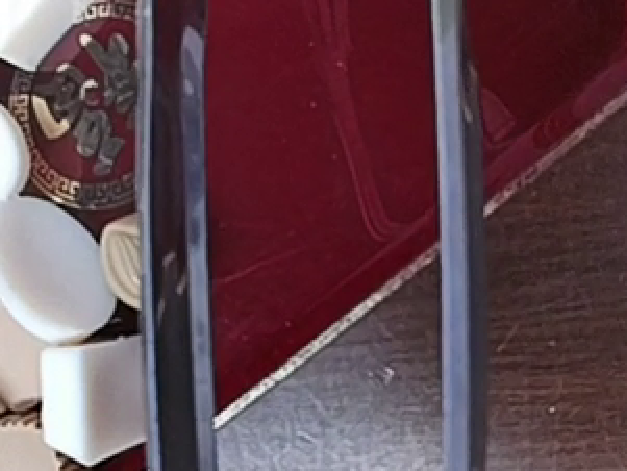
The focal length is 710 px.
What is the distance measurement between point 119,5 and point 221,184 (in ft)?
0.175

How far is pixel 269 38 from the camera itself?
158 mm

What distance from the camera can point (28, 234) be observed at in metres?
0.157

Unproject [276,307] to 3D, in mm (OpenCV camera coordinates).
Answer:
(-9, 16, 160)

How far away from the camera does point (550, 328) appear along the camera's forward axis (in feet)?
0.480

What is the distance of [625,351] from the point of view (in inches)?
5.60

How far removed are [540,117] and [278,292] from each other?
69 mm

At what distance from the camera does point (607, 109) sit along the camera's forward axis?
0.402ft

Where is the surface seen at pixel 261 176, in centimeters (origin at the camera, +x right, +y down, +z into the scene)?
(-1.2, -1.3, 15.9)

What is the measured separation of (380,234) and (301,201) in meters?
0.019

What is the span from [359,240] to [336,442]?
0.048 meters

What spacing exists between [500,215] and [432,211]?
0.049ft

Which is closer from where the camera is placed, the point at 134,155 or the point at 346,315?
the point at 346,315

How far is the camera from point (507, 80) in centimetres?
14.5

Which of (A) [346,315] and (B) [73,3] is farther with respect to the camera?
(B) [73,3]

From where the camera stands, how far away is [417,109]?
0.150 meters

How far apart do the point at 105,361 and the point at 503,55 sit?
0.356ft

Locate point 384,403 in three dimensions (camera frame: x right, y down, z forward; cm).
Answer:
(1.6, 3.8, 15.7)

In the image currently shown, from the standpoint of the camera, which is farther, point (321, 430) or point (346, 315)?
point (321, 430)

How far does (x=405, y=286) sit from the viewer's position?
15.4 cm

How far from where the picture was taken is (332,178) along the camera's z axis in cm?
15.5
